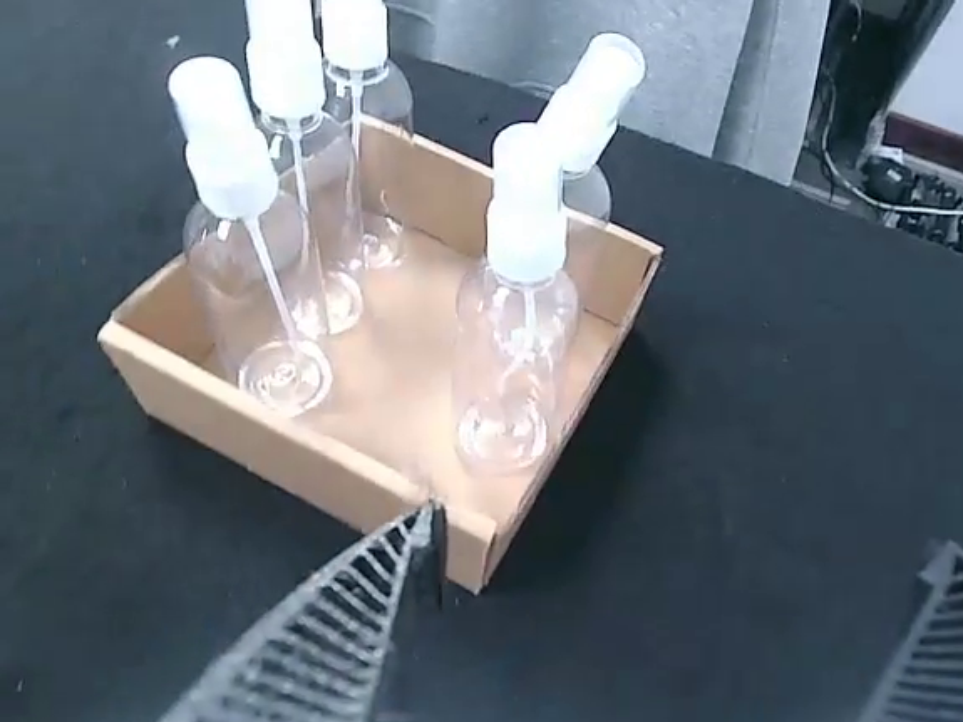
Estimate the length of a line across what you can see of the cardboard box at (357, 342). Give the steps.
Actual size ≈ 14.9 cm
Opposite edges: (280, 487), (458, 156)
Size in pixels = √((458 - 280)² + (487 - 156)²) = 376 px
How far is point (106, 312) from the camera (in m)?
0.317
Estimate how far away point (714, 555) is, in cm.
27.9
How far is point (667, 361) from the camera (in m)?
0.321
